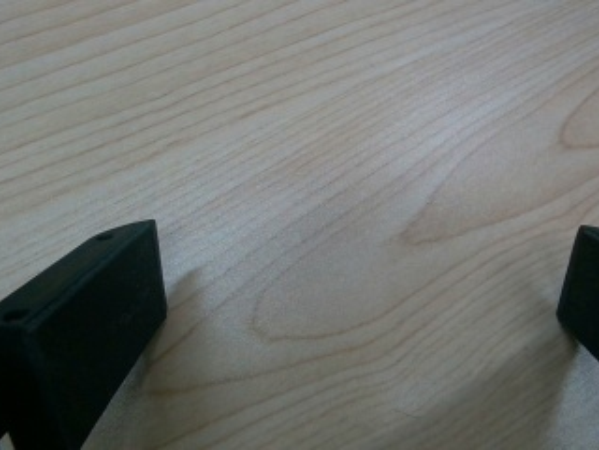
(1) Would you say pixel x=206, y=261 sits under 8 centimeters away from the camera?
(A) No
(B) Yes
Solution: (A) No
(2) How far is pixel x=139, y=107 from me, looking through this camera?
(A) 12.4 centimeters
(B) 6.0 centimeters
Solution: (A) 12.4 centimeters
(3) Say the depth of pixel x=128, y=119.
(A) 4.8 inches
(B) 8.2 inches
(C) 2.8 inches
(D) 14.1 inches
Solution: (A) 4.8 inches
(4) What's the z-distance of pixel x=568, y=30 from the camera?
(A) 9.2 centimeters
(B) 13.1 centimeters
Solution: (B) 13.1 centimeters
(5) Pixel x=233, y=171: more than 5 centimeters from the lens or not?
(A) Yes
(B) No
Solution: (A) Yes
